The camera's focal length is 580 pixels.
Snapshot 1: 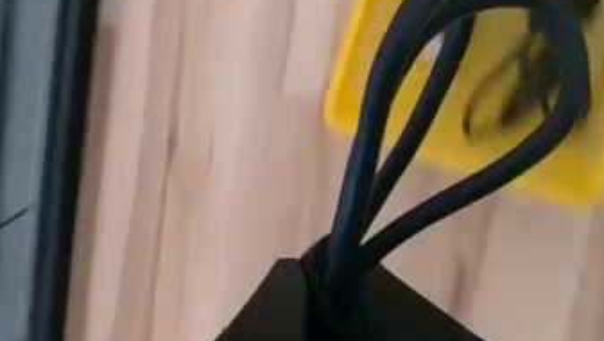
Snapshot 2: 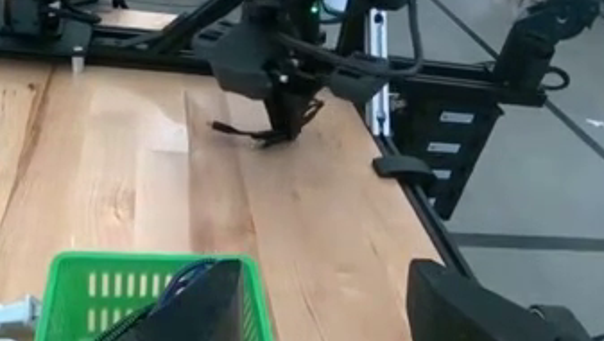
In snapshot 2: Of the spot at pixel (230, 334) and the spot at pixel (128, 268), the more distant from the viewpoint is the spot at pixel (128, 268).
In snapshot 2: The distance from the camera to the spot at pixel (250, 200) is 48.9 cm.
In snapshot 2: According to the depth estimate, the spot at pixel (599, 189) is 250.1 cm from the camera.
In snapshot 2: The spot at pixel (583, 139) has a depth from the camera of 290.2 cm.
